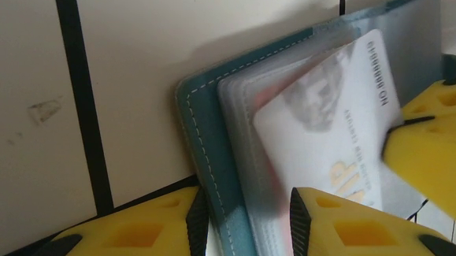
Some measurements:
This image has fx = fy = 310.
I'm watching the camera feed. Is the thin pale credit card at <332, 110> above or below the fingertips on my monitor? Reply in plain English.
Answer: The thin pale credit card at <332, 110> appears above the fingertips in the image.
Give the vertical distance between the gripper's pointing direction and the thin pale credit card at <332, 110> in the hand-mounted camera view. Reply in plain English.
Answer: 2.2cm up in the tool frame.
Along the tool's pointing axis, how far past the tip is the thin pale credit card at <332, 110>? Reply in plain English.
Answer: Looks like 1.7cm.
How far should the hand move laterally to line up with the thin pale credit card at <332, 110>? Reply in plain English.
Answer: That's 2.7cm right.
